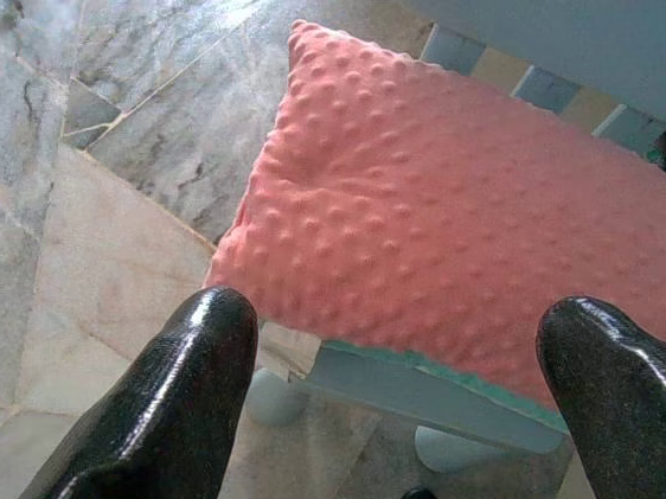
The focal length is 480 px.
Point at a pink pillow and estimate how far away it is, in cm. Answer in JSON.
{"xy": [420, 210], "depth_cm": 32.3}
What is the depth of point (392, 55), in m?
0.379
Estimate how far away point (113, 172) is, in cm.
76.4
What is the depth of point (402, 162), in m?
0.334
